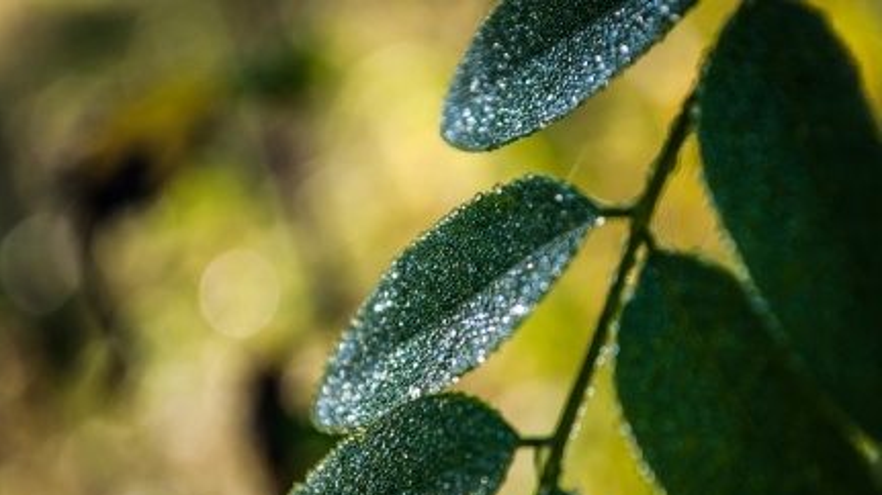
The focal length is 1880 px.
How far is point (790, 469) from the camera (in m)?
0.137
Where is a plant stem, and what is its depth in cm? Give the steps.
Location: (619, 283)
Opposite edges: (545, 483), (692, 91)
Apparent size = √((692 − 545)² + (483 − 91)²) = 419 px
Physical size ≈ 3.4 cm
Distance = focal length × physical size ÷ apparent size = 1880 × 3.4 ÷ 419 = 15.3 cm
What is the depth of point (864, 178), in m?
0.137
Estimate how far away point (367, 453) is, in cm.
14.8
